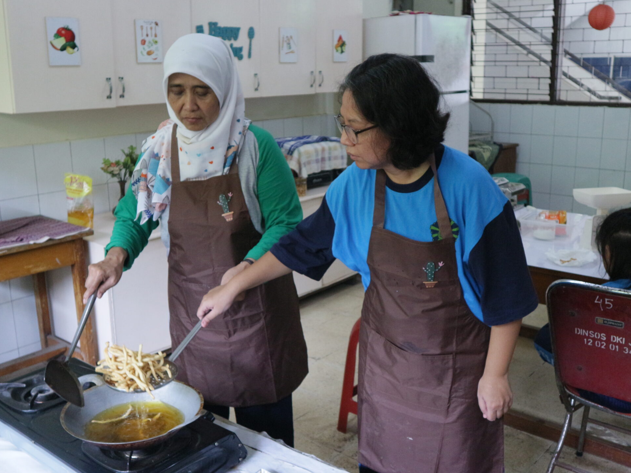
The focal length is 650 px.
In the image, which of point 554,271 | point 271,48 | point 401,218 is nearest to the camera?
point 401,218

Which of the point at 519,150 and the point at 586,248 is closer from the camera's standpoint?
the point at 586,248

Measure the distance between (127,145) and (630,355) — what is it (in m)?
2.74

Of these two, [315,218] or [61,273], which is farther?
[61,273]

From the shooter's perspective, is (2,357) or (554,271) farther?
(2,357)

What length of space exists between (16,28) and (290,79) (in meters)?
1.75

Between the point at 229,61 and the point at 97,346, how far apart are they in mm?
1891

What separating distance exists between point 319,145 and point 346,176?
262cm

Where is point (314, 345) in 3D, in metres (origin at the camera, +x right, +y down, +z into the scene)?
(-0.01, 0.61, 3.64)

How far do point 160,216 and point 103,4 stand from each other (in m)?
1.55

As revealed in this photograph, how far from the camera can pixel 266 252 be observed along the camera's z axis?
170 centimetres

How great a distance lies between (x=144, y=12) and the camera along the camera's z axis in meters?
3.17

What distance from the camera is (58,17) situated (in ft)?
9.28

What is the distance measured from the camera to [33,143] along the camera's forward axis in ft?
10.5

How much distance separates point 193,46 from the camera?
175 centimetres

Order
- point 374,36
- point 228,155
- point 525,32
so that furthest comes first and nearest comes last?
point 525,32 > point 374,36 > point 228,155

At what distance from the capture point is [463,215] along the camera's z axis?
1.39 metres

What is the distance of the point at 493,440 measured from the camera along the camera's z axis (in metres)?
1.56

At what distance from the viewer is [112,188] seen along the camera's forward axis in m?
3.60

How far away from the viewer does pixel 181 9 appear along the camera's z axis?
3.33 meters

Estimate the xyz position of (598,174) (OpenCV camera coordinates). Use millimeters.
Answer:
(2343, -514, 5410)

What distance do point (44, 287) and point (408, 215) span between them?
251 centimetres

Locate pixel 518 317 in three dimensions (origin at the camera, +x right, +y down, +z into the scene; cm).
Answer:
(43, 17, 138)
